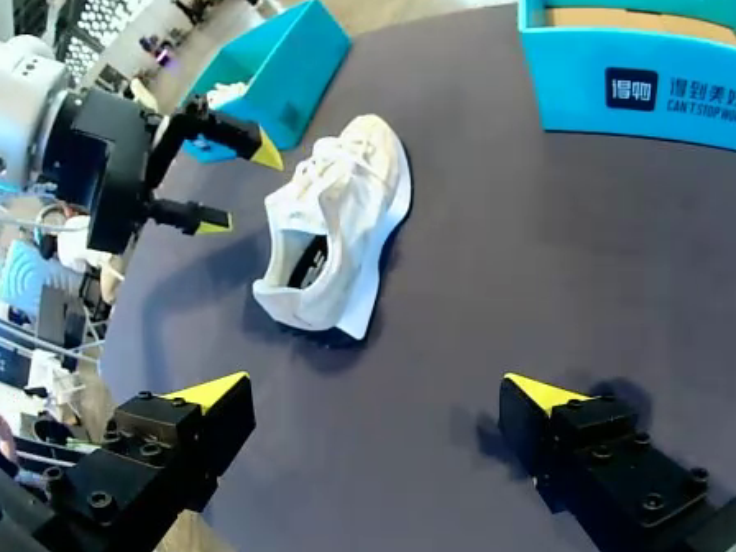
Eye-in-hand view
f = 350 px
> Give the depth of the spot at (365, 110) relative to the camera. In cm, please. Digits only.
51.0
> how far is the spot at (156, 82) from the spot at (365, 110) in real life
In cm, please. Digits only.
704.0
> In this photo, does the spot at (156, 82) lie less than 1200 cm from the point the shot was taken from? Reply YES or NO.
YES
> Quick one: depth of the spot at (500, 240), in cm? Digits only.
33.0
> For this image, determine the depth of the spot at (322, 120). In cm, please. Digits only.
56.0
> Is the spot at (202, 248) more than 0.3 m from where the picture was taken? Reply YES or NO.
YES
